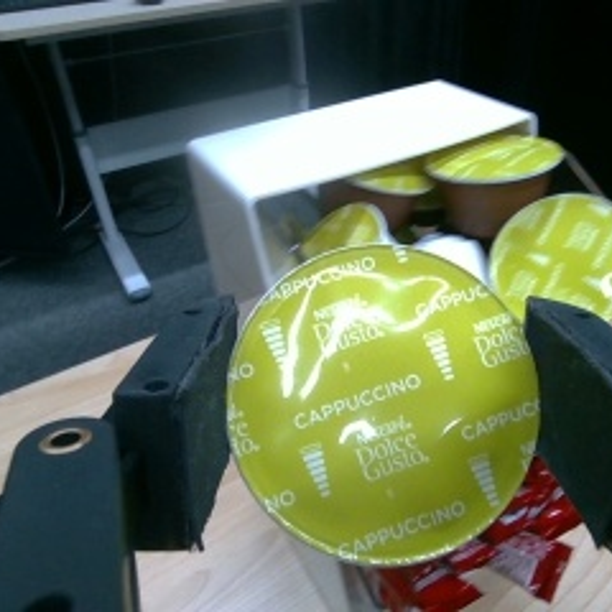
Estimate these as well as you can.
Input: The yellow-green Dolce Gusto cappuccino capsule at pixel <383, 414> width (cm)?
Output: About 4.9 cm.
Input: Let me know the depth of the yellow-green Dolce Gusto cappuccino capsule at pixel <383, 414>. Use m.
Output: About 0.083 m.
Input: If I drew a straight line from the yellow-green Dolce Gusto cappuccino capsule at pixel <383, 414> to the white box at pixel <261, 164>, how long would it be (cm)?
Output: About 14.9 cm.
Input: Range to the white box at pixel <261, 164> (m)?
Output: About 0.211 m.
